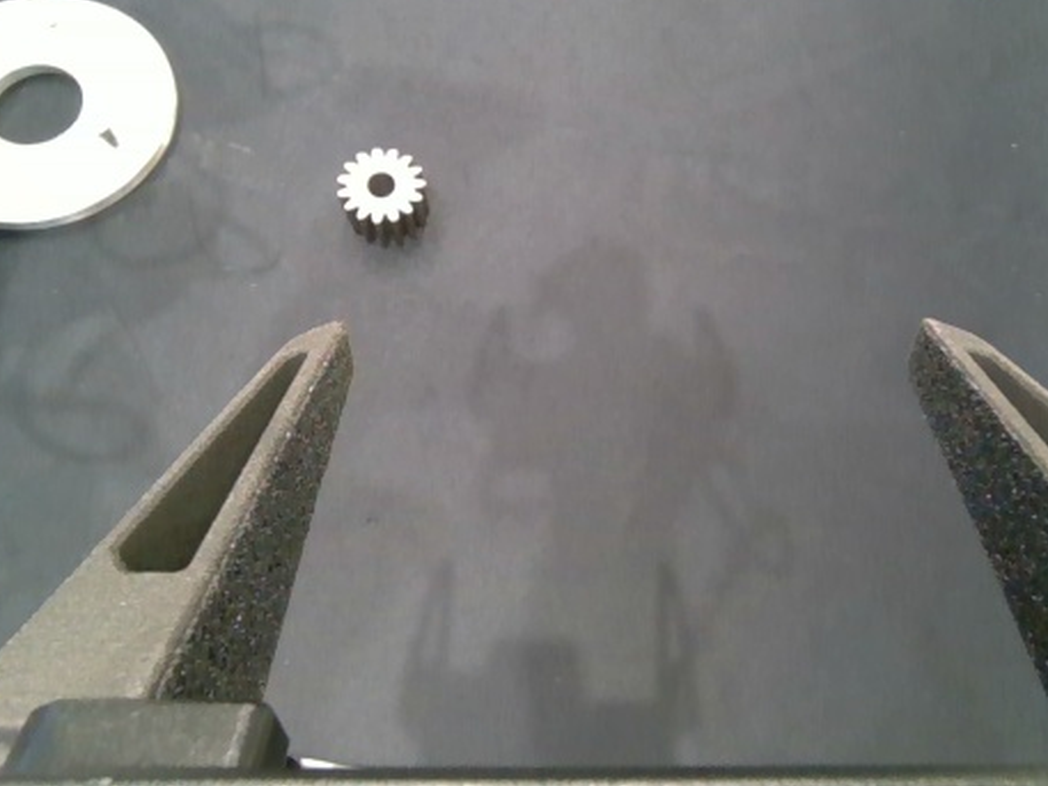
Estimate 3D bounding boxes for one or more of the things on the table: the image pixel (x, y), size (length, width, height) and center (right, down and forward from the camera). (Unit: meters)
1. small metal gear: [384, 195]; [0.041, 0.041, 0.025]; [-0.071, -0.098, 0.383] m

